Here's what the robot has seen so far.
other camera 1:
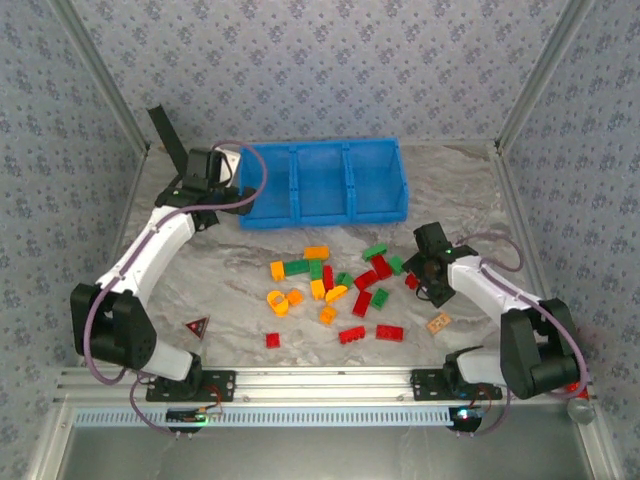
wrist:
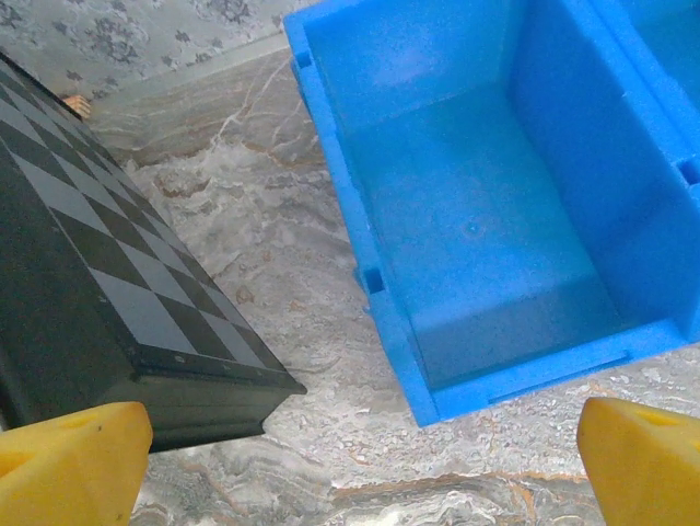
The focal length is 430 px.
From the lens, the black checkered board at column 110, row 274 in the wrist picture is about 174 mm away.
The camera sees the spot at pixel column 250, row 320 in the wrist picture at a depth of 318 mm.
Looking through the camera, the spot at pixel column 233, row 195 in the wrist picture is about 355 mm away.
